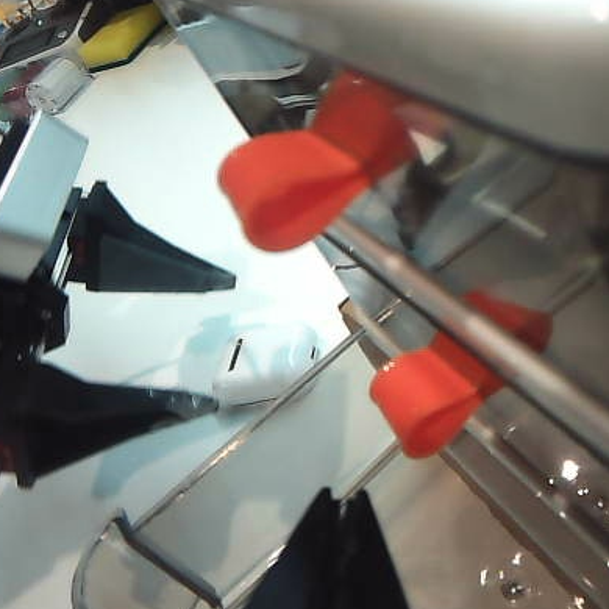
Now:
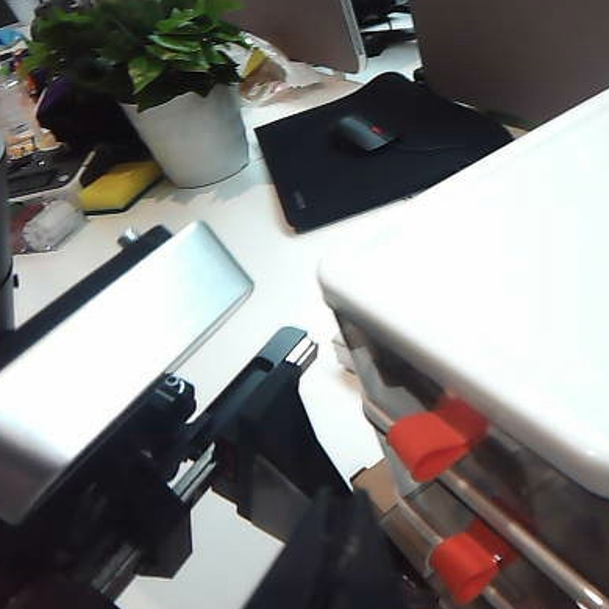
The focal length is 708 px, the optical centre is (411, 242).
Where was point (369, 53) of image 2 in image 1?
out of view
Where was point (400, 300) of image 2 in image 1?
out of view
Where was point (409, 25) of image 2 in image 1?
out of view
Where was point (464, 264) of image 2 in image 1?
out of view
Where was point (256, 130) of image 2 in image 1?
out of view
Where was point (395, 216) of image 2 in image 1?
out of view
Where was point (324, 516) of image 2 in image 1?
on the gripper
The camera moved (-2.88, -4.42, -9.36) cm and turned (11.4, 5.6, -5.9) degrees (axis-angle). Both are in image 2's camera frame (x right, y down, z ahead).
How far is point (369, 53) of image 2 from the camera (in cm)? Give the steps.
In image 1: out of view, so can't triangulate
Estimated depth ≈ 133.1 cm
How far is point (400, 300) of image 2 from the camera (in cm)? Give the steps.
In image 1: out of view, so can't triangulate
Estimated depth ≈ 19.2 cm
